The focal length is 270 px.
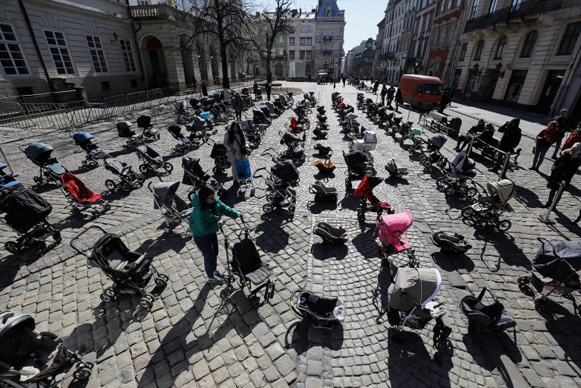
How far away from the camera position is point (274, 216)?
25.4 feet

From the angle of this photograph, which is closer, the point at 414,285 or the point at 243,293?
the point at 414,285

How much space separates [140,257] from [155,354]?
1.78m

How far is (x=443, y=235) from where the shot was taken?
636 cm

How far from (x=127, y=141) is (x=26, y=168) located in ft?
13.2

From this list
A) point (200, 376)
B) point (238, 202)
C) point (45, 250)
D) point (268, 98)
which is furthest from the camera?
point (268, 98)

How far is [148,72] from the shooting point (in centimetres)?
3014

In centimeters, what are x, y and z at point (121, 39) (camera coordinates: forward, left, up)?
(2670, 1668, 1531)

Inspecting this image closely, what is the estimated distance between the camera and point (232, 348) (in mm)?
4152

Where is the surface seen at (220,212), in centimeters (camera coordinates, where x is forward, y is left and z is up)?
(485, 126, -34)

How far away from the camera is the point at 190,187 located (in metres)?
9.45

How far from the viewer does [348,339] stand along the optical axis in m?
4.32

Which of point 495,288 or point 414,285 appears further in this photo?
point 495,288

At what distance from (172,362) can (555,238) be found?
29.8 ft

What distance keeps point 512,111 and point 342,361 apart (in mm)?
29541

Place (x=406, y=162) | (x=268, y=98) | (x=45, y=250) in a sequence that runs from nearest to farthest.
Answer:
1. (x=45, y=250)
2. (x=406, y=162)
3. (x=268, y=98)

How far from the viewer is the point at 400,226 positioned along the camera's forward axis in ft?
18.3

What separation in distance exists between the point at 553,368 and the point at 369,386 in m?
2.77

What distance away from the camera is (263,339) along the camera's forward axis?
4.30 metres

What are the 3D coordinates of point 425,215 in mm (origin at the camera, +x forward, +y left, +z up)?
(7883, -3952, -618)

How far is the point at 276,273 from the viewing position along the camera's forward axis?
18.5ft

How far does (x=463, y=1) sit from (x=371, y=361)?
4249 cm
